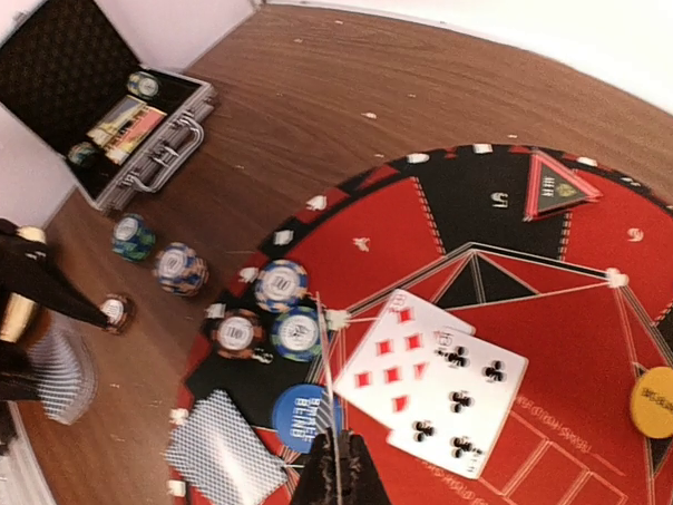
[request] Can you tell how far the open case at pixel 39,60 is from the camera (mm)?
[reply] About 371 mm from the camera.
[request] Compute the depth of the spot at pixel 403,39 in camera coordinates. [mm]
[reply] I'd say 404 mm.
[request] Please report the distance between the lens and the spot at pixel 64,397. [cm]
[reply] The depth is 15.1 cm.
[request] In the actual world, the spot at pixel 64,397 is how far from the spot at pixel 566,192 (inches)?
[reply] Roughly 14.0 in in a straight line.
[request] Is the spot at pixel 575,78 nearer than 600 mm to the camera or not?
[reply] yes
